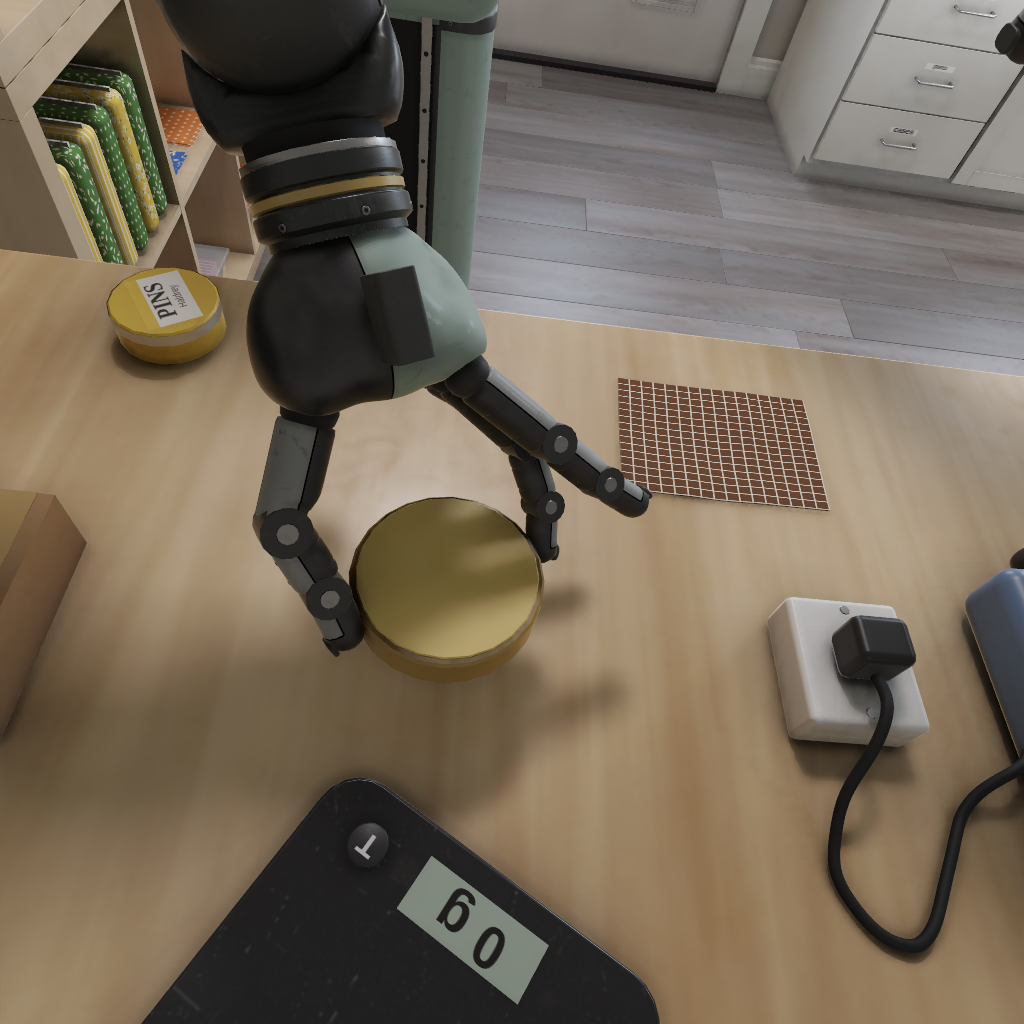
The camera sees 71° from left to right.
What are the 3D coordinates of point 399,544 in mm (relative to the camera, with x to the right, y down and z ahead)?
(-52, 15, 334)

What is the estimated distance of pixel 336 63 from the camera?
24.8cm

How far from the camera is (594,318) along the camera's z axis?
194.2 cm

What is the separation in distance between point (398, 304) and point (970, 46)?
8.728ft

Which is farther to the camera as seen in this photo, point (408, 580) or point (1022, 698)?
point (1022, 698)

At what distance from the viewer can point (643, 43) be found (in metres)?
2.70

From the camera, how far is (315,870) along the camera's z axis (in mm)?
301

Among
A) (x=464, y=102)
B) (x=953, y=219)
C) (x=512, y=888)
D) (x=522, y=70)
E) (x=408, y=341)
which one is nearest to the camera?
(x=408, y=341)

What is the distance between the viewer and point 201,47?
0.24 meters

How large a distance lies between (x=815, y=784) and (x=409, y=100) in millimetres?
802

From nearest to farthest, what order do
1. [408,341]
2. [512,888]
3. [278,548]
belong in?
[408,341], [278,548], [512,888]

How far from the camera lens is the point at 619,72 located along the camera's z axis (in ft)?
9.03

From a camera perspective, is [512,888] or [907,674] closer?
[512,888]

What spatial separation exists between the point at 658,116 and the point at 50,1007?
296.1cm

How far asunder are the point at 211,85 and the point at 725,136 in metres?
2.80

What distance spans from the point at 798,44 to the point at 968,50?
647 mm

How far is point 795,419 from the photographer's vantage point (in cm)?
51.6

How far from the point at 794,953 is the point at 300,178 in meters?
0.38

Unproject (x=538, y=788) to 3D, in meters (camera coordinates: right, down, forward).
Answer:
(0.013, 0.134, 0.349)

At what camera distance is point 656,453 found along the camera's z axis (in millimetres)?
480

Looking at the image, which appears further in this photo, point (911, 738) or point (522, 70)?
point (522, 70)

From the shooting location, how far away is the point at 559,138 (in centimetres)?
245.6

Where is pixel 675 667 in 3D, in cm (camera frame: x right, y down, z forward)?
(9.0, 8.6, 39.5)
